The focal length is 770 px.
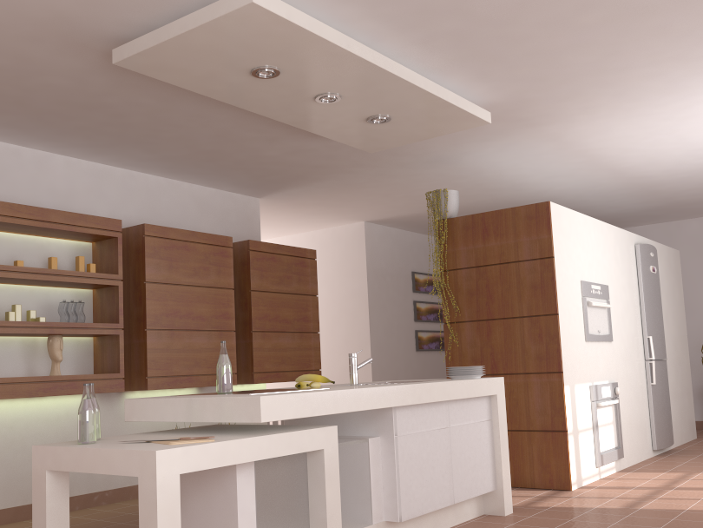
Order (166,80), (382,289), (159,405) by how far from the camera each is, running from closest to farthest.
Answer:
(159,405)
(166,80)
(382,289)

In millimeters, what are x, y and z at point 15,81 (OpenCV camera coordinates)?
(-1803, -979, 4101)

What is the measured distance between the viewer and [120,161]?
570 centimetres

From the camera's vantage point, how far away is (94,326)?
16.7ft

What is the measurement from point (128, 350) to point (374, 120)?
2.47 m

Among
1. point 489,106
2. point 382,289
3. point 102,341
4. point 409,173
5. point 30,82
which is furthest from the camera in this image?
point 382,289

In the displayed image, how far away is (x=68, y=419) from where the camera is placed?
5.25 metres

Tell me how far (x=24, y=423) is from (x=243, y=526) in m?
2.68

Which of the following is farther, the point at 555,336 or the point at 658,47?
the point at 555,336

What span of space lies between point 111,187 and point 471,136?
2.70 meters

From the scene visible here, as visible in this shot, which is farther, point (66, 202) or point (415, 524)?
point (66, 202)

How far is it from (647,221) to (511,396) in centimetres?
485

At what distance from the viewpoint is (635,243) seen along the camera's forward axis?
7.12 meters

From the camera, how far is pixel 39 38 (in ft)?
11.9

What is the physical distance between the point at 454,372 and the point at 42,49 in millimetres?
2808

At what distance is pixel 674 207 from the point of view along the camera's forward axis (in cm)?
861

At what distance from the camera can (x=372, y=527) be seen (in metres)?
3.61

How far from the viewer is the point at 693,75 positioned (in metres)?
4.59

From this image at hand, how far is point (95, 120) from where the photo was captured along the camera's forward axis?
15.7 feet

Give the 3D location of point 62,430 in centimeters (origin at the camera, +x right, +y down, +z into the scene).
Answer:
(-199, 114, 520)

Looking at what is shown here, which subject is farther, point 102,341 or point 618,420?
point 618,420

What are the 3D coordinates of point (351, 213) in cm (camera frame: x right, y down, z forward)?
(0, -53, 804)

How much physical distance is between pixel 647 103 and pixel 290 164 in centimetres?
259
